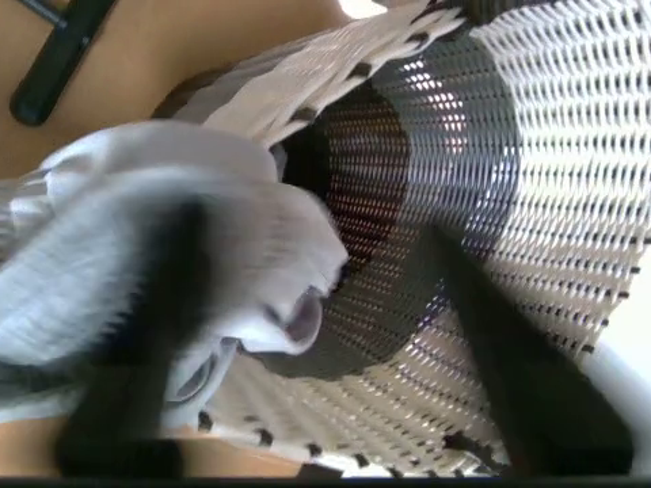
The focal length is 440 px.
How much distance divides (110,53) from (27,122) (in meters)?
0.12

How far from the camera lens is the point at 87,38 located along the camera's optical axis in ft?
1.56

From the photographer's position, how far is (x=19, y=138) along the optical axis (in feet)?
1.54

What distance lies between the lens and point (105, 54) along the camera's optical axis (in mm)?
497

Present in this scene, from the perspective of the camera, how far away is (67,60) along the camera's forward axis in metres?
0.47

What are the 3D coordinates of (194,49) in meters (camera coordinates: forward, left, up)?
(0.571, 0.174, 0.259)

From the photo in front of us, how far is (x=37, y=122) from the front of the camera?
1.539ft

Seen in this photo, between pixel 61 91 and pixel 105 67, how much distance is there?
2.35 inches

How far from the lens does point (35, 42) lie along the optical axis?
0.45 metres

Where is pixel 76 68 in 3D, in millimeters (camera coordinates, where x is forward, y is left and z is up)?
(481, 287, 203)

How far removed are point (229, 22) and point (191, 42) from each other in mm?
63

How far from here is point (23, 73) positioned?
45.6 centimetres

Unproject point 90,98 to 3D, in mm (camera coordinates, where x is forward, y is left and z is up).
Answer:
(503, 283, 175)

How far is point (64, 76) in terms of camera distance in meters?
0.47

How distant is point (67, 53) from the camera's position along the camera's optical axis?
1.522ft
